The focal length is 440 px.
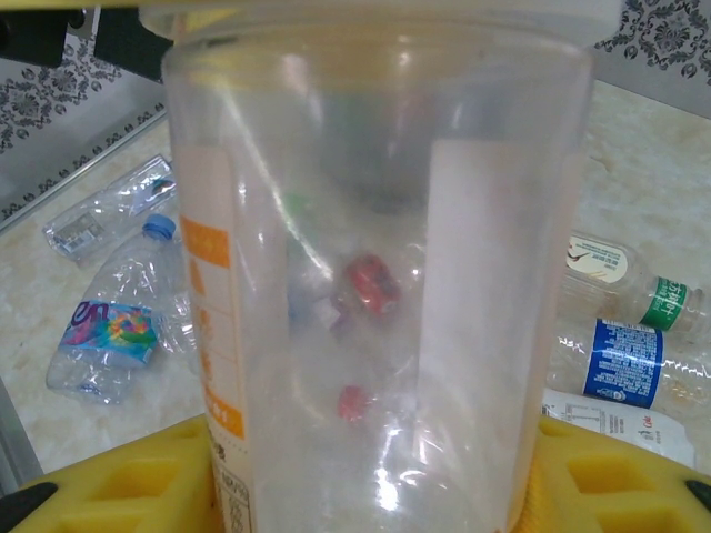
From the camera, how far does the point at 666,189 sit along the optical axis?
0.422 m

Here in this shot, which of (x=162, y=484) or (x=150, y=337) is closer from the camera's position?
(x=162, y=484)

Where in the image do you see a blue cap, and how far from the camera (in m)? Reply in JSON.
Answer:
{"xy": [159, 228], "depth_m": 0.469}

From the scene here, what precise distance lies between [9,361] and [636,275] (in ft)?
1.955

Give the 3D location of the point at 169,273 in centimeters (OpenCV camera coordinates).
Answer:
(-20.1, 0.3, 47.0)

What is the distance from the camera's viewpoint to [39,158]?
631mm

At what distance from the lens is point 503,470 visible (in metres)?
0.063

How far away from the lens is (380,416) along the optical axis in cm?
6.4

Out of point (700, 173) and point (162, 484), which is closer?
point (162, 484)

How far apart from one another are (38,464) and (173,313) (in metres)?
0.188

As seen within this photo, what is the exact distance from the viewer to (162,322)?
380 millimetres

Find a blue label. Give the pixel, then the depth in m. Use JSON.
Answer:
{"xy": [627, 361], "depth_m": 0.294}

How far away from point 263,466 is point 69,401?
45.4 cm

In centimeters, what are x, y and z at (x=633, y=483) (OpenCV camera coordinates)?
(4.0, 3.0, 6.1)

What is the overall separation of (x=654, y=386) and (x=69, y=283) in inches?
22.45

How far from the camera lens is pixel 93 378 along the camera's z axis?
1.256 ft

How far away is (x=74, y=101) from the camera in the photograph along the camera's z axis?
62.3cm

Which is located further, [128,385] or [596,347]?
[128,385]

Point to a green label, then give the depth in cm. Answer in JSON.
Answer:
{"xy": [666, 303], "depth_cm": 31.9}

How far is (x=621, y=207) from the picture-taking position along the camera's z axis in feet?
1.378
